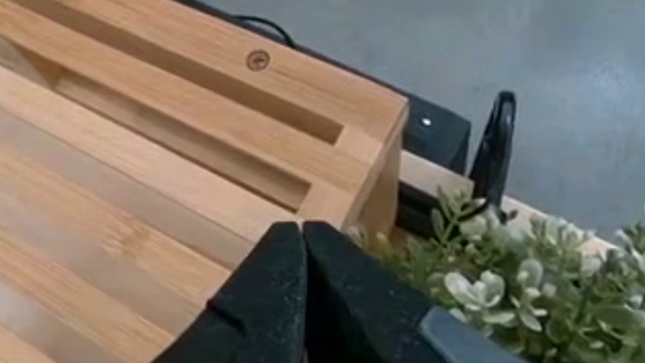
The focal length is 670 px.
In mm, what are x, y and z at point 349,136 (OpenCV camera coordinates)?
(9, -16, 234)

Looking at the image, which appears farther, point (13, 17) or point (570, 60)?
point (570, 60)

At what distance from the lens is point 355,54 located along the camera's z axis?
1402mm

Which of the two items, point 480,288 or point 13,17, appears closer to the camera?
point 480,288

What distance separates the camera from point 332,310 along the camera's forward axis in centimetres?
8.3

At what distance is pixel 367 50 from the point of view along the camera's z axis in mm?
1402

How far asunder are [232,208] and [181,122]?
1.54 inches

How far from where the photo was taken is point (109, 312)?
0.717ft

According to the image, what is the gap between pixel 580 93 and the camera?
52.40 inches

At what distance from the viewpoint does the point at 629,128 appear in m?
1.302

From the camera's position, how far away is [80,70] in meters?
0.250

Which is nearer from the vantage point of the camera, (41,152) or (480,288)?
(480,288)

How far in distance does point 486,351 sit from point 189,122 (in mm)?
187

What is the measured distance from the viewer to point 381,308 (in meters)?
0.076

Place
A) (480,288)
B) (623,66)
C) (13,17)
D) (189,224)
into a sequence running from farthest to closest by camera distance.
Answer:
(623,66), (13,17), (189,224), (480,288)

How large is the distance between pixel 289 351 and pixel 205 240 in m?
0.166

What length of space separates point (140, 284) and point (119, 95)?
0.076 metres

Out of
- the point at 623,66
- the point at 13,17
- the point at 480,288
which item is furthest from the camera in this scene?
the point at 623,66

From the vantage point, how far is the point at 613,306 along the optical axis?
17.4 centimetres

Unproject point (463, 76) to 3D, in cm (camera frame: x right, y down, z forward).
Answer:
(27.8, -21.2, 136.3)

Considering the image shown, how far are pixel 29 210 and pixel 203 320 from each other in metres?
0.190

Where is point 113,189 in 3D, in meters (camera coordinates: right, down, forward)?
(-0.077, 0.003, 0.237)
